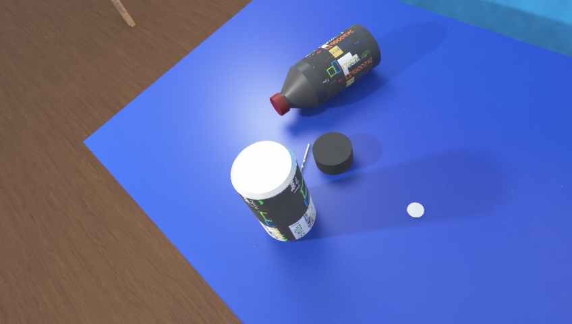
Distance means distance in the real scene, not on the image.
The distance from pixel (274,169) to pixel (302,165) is 5.5 inches.
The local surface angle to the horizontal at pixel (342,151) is 0°.
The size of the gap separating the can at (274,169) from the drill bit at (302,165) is 0.7 inches.
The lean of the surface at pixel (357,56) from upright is 37°.
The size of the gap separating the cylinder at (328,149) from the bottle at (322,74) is 1.9 inches.
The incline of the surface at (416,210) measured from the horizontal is 0°.
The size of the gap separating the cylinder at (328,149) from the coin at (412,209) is 3.4 inches.
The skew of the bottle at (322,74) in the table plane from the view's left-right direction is 34°.
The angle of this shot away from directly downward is 34°.
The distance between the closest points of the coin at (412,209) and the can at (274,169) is 4.2 inches.
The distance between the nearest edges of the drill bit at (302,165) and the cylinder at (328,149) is 0.4 inches.
